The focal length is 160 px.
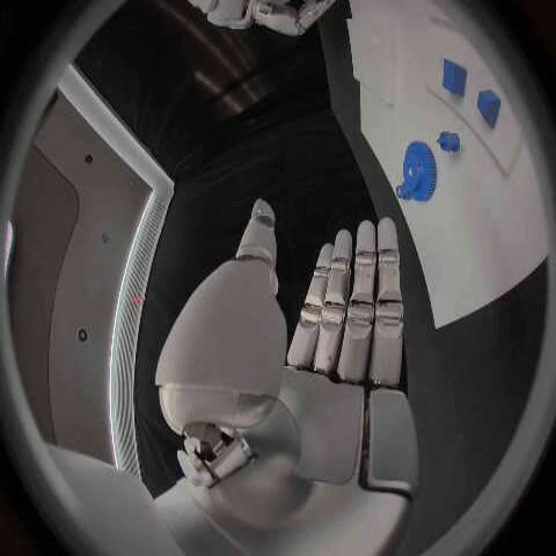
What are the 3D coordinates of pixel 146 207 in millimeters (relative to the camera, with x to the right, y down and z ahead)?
(-1265, -531, 1115)

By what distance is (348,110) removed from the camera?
0.348 m

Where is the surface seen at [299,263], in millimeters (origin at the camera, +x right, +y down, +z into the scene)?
(87, -50, 686)

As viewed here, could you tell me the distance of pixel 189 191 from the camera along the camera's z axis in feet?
4.007

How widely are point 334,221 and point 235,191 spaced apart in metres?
0.667

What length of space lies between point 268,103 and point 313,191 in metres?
0.741

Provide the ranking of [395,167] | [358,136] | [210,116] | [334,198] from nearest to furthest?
[395,167], [358,136], [334,198], [210,116]

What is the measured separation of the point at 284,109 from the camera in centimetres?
92.1

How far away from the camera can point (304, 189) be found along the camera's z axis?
0.782 m

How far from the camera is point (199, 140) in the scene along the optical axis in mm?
1084

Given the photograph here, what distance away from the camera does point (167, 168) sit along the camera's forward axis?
4.112 ft

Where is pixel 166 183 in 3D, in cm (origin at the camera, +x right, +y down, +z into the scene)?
(-121.0, -80.4, 129.9)

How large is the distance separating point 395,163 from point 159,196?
1.829 metres

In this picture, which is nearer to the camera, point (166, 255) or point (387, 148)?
point (387, 148)

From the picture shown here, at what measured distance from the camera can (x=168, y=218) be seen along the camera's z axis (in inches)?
48.91

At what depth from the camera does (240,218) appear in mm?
878

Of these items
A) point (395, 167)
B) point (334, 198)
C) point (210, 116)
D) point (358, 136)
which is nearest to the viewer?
point (395, 167)

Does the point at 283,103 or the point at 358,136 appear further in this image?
the point at 283,103

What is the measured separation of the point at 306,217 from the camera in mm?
734

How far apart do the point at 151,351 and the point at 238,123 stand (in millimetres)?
1563

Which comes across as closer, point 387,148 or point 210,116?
point 387,148

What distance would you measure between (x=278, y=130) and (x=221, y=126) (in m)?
0.475

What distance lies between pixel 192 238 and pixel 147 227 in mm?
645
